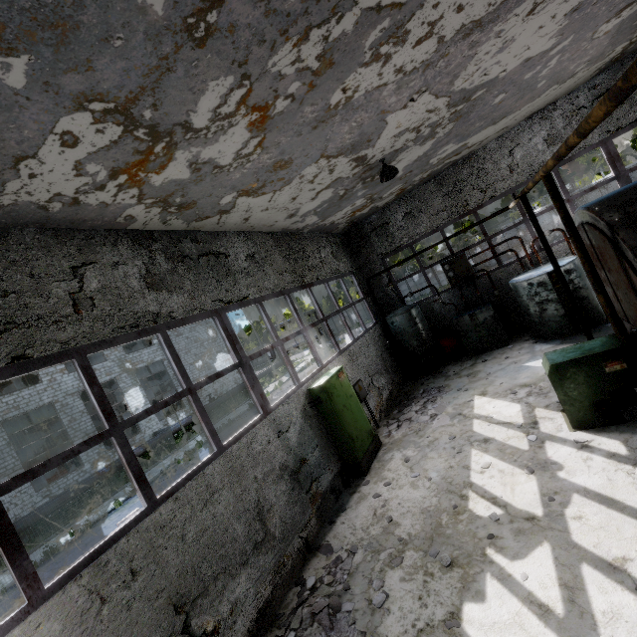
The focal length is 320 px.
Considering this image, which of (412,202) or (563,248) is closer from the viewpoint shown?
(563,248)

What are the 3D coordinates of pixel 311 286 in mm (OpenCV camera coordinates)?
(-241, -1044, 10281)

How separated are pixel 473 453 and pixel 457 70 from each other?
24.3 feet

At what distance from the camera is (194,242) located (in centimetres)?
687

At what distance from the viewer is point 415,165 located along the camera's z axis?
9.94 meters

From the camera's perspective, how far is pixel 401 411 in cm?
1043

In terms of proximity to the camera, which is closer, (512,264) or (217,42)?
(217,42)

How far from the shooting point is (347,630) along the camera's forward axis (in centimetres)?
432

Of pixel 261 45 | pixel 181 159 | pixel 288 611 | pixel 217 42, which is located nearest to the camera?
pixel 217 42

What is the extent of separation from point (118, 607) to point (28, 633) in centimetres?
83

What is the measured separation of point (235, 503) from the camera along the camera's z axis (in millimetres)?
5332

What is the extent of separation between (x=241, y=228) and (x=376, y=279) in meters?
7.65

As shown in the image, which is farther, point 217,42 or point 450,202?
point 450,202

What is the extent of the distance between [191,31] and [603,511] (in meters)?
7.36

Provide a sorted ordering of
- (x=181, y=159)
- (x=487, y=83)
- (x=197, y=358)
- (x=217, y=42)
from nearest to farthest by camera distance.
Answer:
(x=217, y=42) < (x=181, y=159) < (x=487, y=83) < (x=197, y=358)

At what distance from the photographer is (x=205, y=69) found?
338 centimetres

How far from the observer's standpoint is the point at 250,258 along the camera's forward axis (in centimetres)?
822

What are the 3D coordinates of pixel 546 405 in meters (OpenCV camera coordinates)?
(5.09, 1.94, 7.10)

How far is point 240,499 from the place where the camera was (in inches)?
214

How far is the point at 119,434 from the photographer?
14.5 feet

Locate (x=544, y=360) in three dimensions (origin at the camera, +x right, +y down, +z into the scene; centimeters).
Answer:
(451, 84, 635)

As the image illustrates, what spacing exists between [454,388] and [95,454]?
2603 cm

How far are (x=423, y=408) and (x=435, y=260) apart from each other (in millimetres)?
40777
